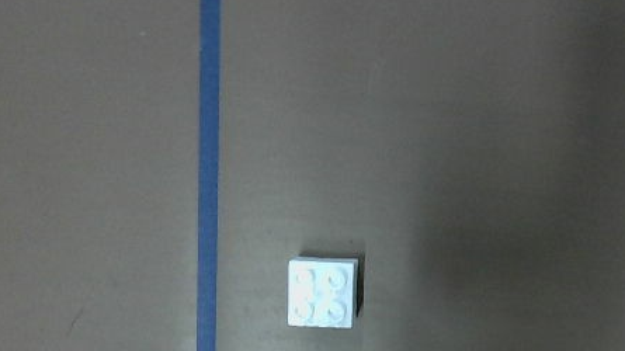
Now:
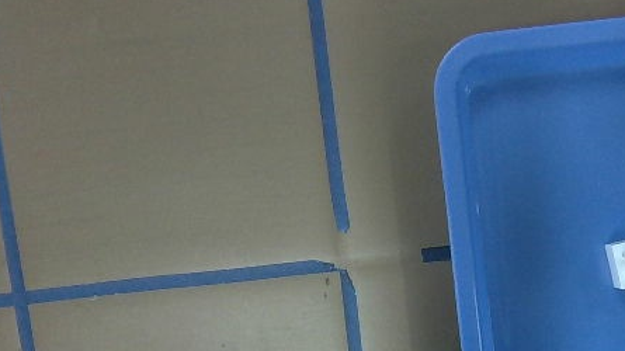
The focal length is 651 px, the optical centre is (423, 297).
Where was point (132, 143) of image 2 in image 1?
[398, 250]
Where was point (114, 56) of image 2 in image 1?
[396, 127]
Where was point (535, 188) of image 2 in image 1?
out of view
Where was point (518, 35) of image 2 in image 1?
out of view
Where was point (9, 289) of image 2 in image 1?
out of view
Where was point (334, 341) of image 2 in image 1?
out of view
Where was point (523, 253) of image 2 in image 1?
out of view
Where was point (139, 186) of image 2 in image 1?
[396, 307]
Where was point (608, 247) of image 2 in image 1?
out of view
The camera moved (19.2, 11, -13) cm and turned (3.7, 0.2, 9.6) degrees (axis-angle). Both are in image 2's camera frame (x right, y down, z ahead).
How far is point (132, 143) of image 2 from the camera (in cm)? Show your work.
Same point in image 1: (398, 250)
Lens distortion: small
Without the rotation = (398, 250) rotated by (-3.7, -0.2, -9.6) degrees = (392, 297)
Disparity in x = 392 - 132 = 260 px
Pixels from centre = 392 - 423 = -31 px
Depth = (focal length · move right - pixels from centre · move ahead) / disparity = (651 · 19.2 - (-31) · (-13)) / 260 = (12499.2 - 403) / 260 = 12096.2 / 260 = 46.5 cm
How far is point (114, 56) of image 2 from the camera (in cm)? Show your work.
Same point in image 1: (396, 127)
Lens distortion: small
Without the rotation = (396, 127) rotated by (-3.7, -0.2, -9.6) degrees = (370, 178)
Disparity in x = 370 - 114 = 256 px
Pixels from centre = 370 - 423 = -53 px
Depth = (focal length · move right - pixels from centre · move ahead) / disparity = (651 · 19.2 - (-53) · (-13)) / 256 = (12499.2 - 689) / 256 = 11810.2 / 256 = 46.1 cm
